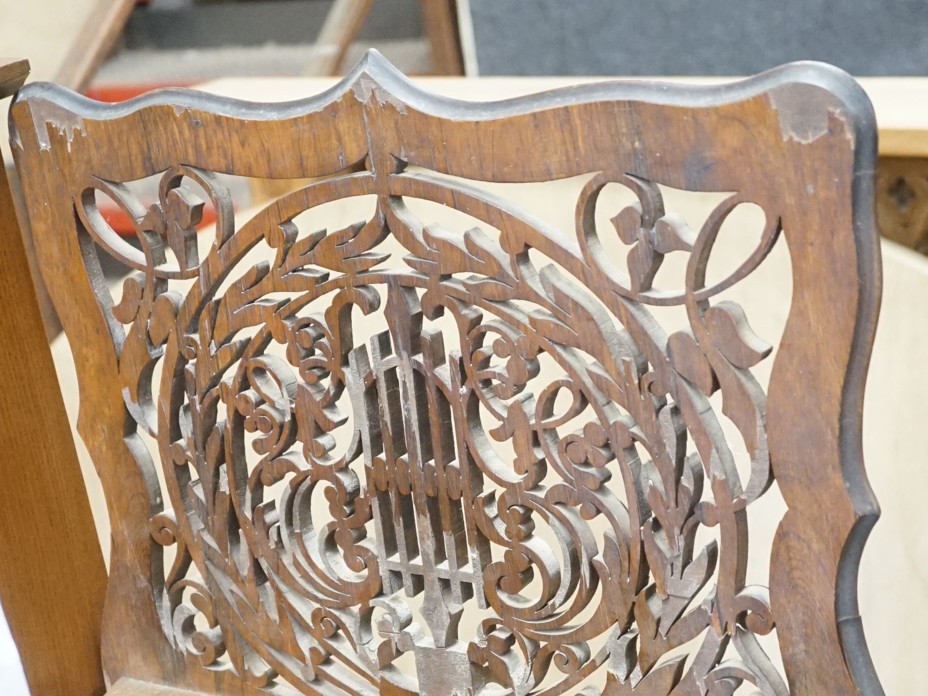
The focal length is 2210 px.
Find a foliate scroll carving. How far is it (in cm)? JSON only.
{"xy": [457, 464], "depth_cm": 120.1}
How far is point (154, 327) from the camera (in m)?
1.267
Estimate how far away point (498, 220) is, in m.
1.124
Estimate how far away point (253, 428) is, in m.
1.255
